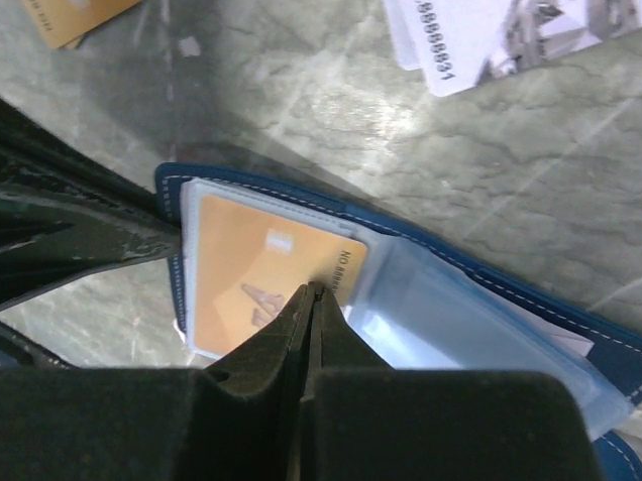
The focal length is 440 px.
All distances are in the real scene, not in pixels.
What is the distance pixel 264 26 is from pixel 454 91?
0.06 metres

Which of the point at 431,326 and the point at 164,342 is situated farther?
the point at 164,342

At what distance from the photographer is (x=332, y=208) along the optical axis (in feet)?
0.45

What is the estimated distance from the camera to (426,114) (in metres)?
0.11

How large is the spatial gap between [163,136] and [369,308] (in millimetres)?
96

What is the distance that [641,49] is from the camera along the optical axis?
8.6 cm

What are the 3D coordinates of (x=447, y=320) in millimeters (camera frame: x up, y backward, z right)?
(-24, -131, 38)

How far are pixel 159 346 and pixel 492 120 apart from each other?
0.697 feet

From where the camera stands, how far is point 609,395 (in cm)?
11.5

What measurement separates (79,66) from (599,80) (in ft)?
0.54

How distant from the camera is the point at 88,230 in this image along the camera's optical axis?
0.13 m

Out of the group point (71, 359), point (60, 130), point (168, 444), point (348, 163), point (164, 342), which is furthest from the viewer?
point (71, 359)

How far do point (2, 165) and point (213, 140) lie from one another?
0.206ft

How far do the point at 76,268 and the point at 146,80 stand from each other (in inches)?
2.62

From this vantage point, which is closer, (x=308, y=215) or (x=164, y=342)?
(x=308, y=215)

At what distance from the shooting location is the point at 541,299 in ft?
0.40

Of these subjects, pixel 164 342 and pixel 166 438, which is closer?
pixel 166 438

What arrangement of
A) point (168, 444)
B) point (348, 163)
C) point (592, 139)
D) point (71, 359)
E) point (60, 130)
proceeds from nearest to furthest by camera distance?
1. point (168, 444)
2. point (592, 139)
3. point (348, 163)
4. point (60, 130)
5. point (71, 359)

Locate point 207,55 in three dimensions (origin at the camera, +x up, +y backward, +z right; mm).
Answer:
(56, -133, -34)

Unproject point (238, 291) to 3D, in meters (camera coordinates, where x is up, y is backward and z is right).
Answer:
(-0.019, -0.163, -0.030)

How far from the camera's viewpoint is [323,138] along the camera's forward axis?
13.0 cm

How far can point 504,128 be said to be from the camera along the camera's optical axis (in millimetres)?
106

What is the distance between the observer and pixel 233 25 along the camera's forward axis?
0.12 m
